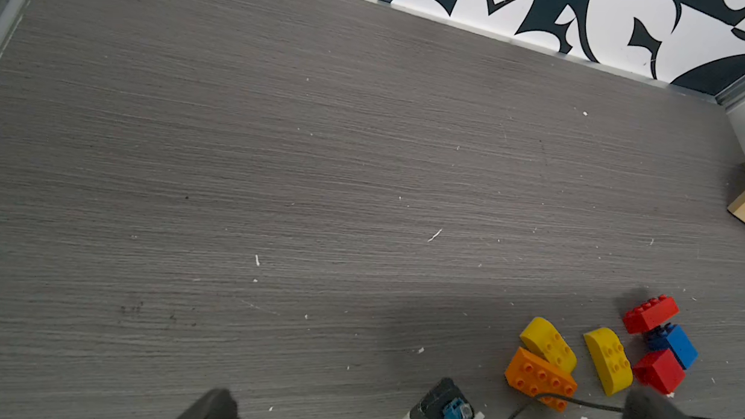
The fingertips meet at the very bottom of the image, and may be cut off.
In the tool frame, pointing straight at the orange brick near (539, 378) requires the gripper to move down.
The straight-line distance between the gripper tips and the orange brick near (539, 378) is 13.7 in.
